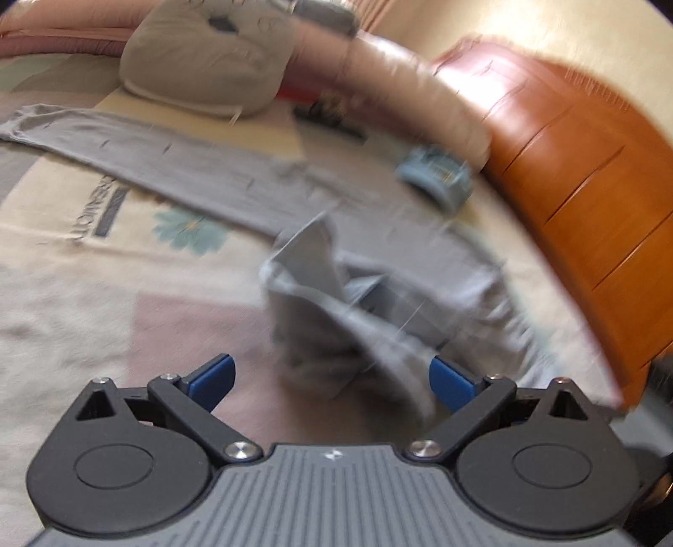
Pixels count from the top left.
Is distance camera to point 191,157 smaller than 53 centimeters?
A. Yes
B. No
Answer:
A
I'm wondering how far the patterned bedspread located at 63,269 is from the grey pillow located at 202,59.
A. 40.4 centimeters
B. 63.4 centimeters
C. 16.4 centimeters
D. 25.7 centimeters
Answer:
A
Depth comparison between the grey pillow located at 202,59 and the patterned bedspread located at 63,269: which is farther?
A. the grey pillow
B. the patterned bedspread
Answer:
A
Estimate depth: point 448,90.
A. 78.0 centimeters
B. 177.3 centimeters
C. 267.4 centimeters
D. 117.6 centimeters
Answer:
A
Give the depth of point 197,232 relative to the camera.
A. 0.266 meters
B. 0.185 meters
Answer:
A
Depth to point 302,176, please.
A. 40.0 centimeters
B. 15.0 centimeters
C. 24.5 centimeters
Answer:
A
